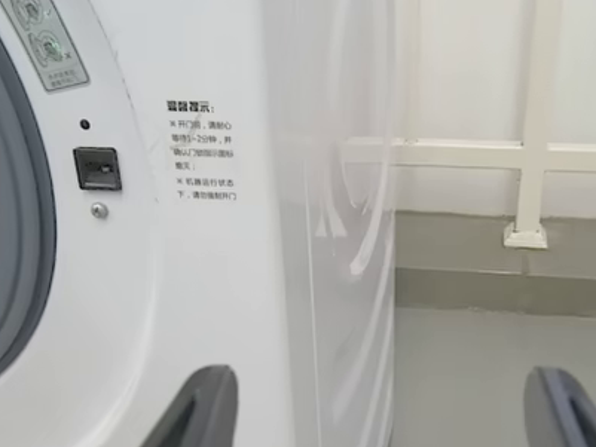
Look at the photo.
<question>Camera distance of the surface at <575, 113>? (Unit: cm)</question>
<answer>108.3</answer>
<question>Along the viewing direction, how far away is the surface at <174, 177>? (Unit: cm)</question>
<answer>33.4</answer>
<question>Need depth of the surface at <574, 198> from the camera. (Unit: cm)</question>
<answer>115.9</answer>
